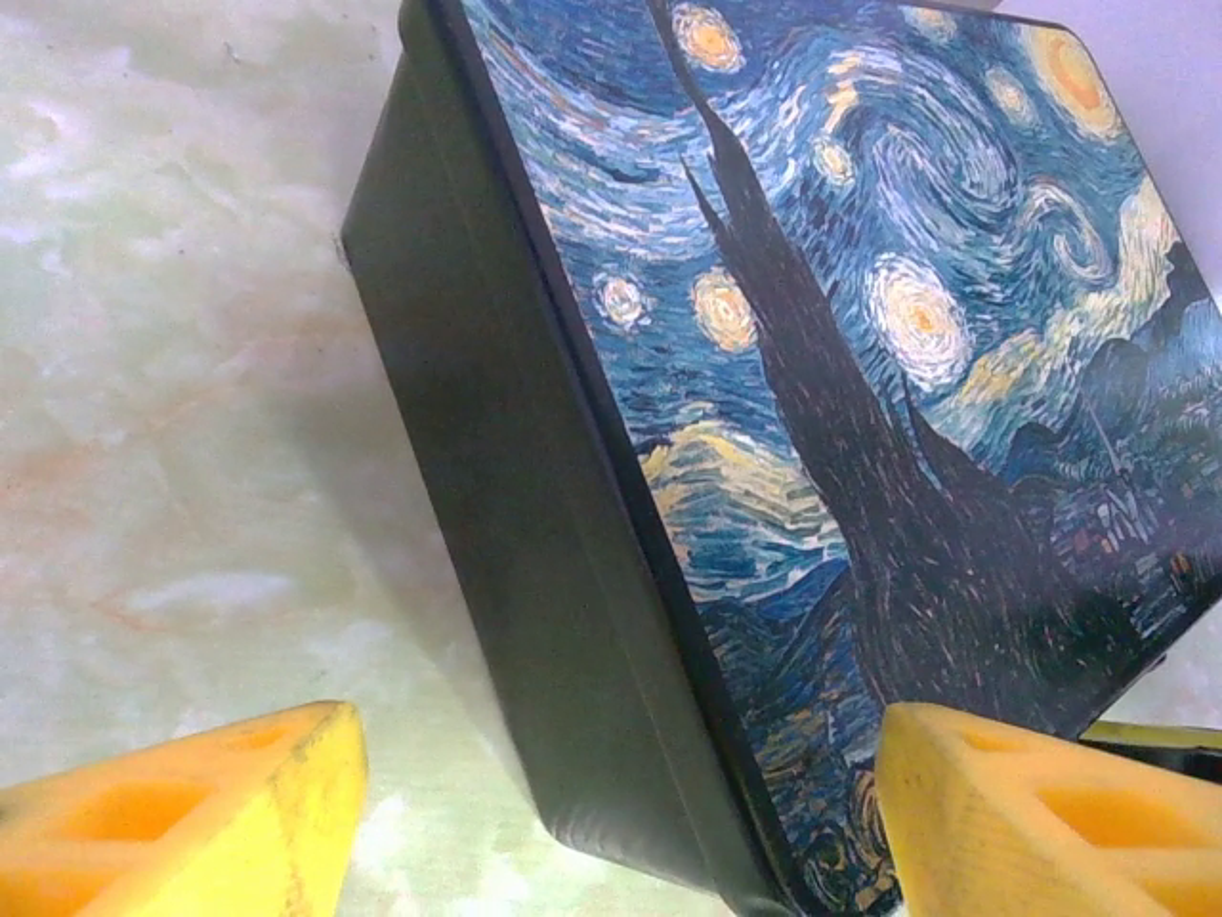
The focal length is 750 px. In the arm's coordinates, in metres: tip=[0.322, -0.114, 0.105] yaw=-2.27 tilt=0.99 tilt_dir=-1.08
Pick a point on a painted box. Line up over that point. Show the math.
Painted box: pixel (795, 319)
Spot straight below the gripper: (421, 717)
Gap right in the image ≈ 0.039 m
Gap up in the image ≈ 0.070 m
Image right, in the arm's axes = (cos(yaw), sin(yaw)) = (cos(-2.27), sin(-2.27)) = (-0.644, -0.765)
Image up, in the arm's axes = (-sin(yaw), cos(yaw)) = (0.765, -0.644)
Move = gap right × image right + gap up × image up = 0.039 × (-0.644, -0.765) + 0.070 × (0.765, -0.644) = (0.028, -0.075) m
Goal = tip + move = (0.322, -0.114) + (0.028, -0.075) = (0.350, -0.189) m
Length of the move = √(0.028² + (-0.075)²) = 0.080 m
Lined up before the move (within 0.02 m)? 0.080 ≥ 0.02, so no
